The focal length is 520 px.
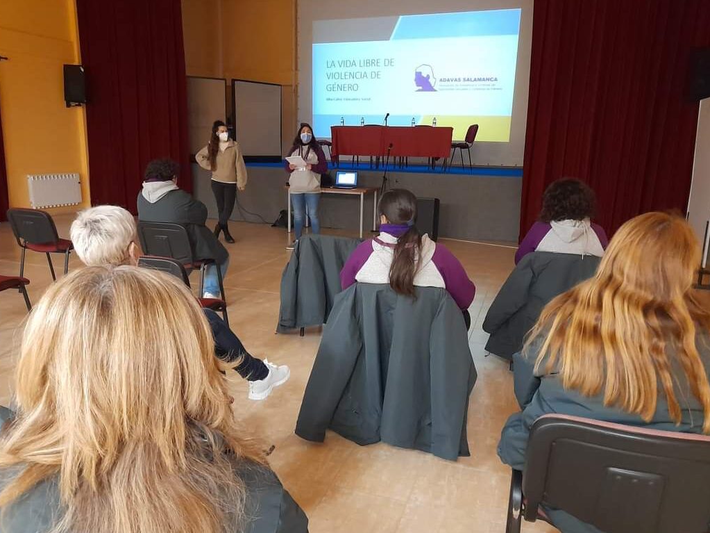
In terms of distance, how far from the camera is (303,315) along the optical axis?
3253 mm

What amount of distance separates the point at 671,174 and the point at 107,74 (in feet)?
26.3

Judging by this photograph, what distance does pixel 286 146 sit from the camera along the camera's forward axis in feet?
34.0

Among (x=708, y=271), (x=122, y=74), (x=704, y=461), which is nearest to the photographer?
(x=704, y=461)

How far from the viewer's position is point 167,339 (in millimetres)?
698

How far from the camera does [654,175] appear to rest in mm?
6504

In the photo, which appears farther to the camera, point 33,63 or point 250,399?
point 33,63

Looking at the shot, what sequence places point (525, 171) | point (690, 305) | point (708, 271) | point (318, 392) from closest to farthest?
point (690, 305), point (318, 392), point (708, 271), point (525, 171)

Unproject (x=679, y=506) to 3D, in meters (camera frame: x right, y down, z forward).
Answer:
(0.68, 0.50, 1.09)

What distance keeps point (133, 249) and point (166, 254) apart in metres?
1.51

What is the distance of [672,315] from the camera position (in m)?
1.17

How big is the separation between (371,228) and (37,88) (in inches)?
199

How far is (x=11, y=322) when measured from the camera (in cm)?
350

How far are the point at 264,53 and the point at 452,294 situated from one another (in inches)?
368

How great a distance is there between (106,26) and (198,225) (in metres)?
5.91

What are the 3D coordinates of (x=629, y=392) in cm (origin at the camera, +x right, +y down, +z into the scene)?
(60, 27, 114)

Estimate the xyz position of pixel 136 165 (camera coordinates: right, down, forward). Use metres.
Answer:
(-3.53, -1.64, 8.40)

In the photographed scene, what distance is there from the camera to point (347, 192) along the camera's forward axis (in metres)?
6.50

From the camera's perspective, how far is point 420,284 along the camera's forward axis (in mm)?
1955

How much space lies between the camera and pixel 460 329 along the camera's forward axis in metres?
1.96

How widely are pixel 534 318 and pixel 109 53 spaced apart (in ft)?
25.3

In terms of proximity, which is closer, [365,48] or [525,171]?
[525,171]
